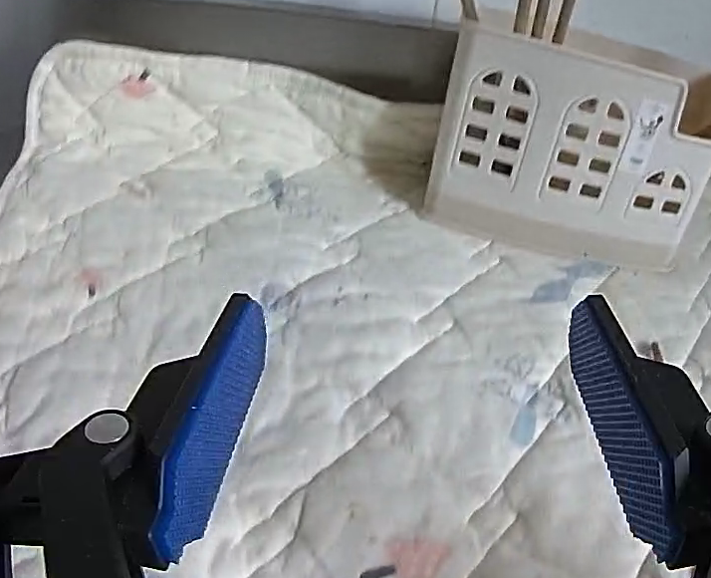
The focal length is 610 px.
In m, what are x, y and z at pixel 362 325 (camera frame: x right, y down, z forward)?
(0.004, 0.020, 0.333)

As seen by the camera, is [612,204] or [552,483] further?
[612,204]

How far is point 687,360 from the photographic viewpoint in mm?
335

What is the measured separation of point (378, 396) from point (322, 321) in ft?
0.187

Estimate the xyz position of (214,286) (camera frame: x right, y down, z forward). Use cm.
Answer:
(-7.8, 0.0, 33.9)

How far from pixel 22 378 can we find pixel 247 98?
0.263 metres

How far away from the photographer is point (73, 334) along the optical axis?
0.958 ft

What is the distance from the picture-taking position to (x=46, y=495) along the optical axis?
67mm

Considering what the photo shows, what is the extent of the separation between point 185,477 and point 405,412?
218mm

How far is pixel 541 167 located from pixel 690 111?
12.7cm

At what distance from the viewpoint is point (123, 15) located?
0.407 metres

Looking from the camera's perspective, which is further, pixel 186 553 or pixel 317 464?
pixel 317 464

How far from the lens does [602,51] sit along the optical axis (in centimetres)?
37.6

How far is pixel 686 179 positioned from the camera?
0.365 meters

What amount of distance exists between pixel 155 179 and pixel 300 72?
0.131m

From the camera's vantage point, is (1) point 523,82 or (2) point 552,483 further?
(1) point 523,82

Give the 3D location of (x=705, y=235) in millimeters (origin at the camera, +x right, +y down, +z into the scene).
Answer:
(293, -33, 459)

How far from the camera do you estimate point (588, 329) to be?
110 millimetres

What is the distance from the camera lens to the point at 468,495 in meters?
0.257

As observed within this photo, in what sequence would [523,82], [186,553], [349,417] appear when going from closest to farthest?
[186,553], [349,417], [523,82]

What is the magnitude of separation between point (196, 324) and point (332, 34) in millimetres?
240

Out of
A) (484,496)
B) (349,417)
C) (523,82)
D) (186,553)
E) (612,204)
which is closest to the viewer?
(186,553)

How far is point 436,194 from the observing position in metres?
0.416
